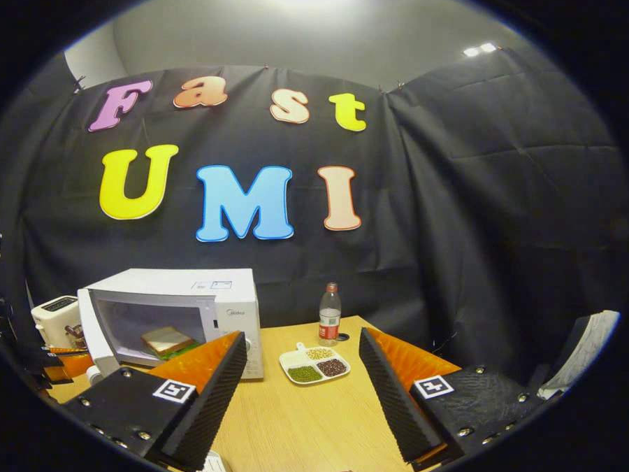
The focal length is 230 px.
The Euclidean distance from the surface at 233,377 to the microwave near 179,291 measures 0.370 meters.
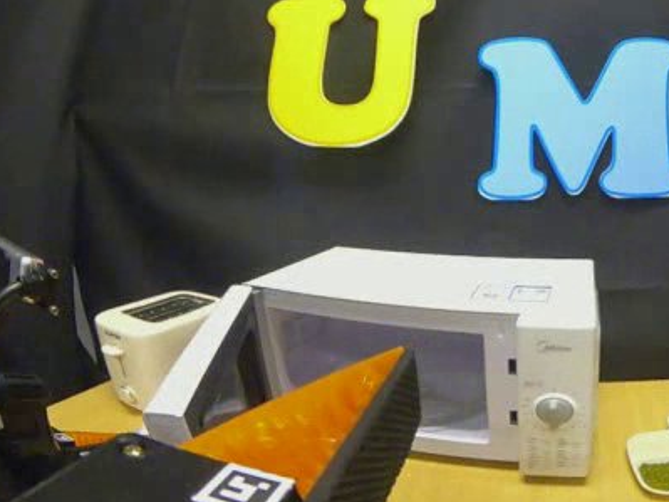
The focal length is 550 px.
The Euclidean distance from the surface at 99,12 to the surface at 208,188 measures 0.591 meters.
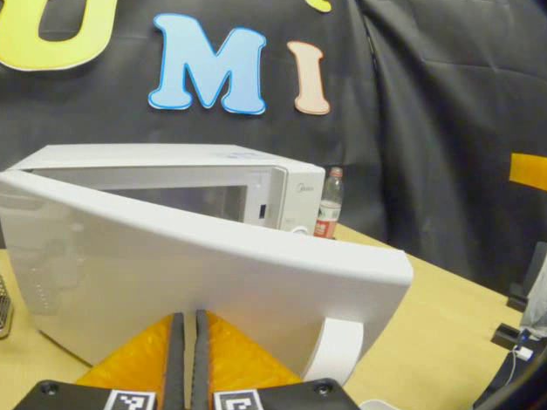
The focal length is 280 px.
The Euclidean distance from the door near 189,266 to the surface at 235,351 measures 0.055 meters.
